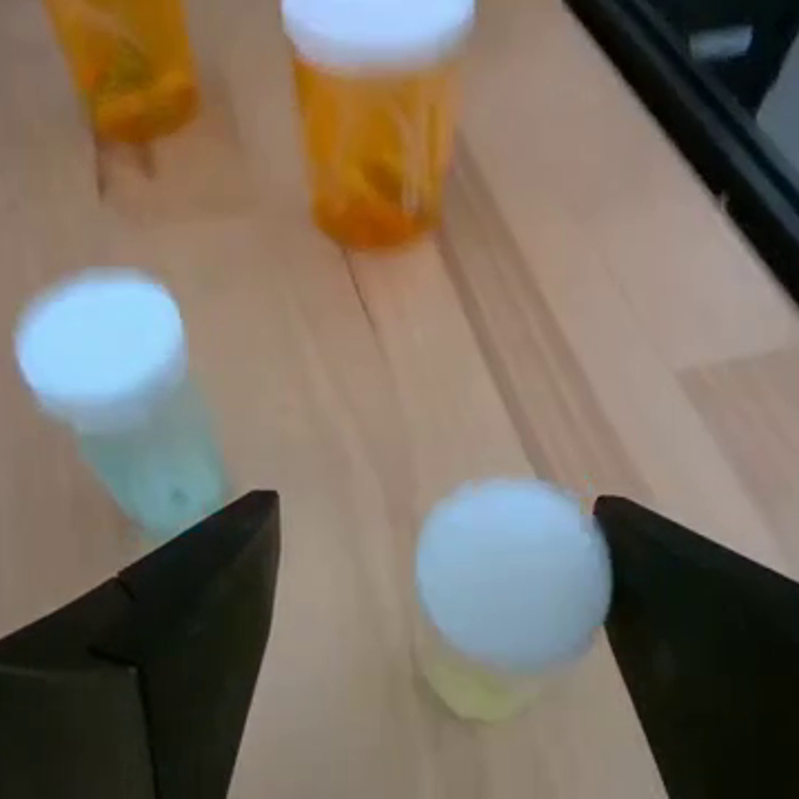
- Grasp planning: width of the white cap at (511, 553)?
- Roughly 0.025 metres.
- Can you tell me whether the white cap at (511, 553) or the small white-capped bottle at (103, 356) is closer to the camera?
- The white cap.
